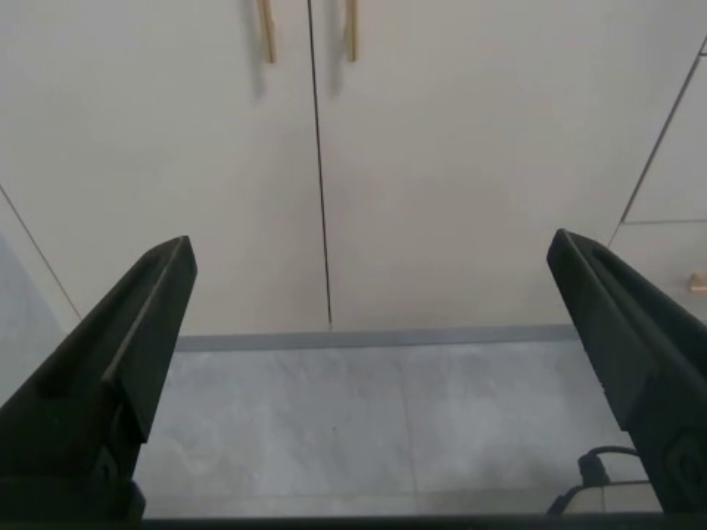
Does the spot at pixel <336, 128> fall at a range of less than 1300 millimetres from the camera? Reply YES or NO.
YES
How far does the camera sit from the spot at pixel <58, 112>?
Estimated at 511 millimetres.
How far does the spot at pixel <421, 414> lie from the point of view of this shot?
Its depth is about 790 millimetres.
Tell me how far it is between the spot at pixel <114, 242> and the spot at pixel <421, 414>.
Around 541 millimetres.
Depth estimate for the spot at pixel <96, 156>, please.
The spot at pixel <96, 156> sits about 550 millimetres away.
